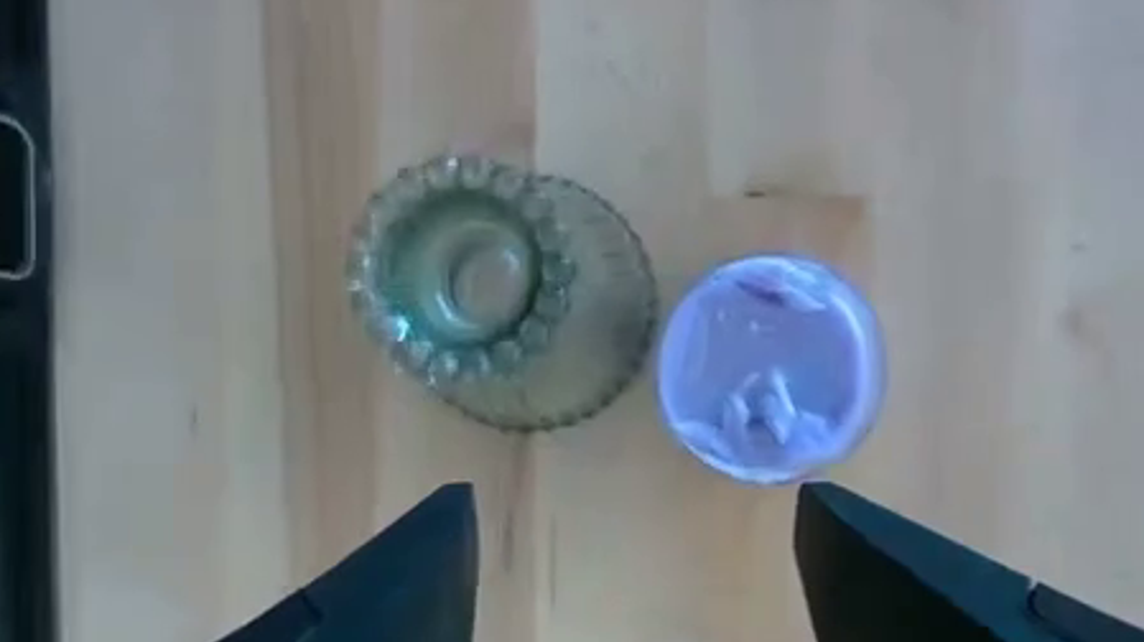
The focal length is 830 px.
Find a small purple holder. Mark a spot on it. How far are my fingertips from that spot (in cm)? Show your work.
Where the fingertips would meet: pixel (655, 531), depth ≈ 10.9 cm
Small purple holder: pixel (765, 368), depth ≈ 19.0 cm
Ahead = object depth - fingertip depth = 19.0 - 10.9 = 8.1 cm
Right of the fingertips ≈ 3.3 cm
Down from the fingertips ≈ -2.4 cm
Total distance = √(ahead² + right² + down²) = √(8.1² + 3.3² + (-2.4)²) = 9.1 cm
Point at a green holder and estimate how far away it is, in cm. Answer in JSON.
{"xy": [500, 286], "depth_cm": 13.7}
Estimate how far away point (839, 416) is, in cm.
18.9
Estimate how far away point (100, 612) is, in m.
0.246
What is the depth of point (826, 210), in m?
0.222
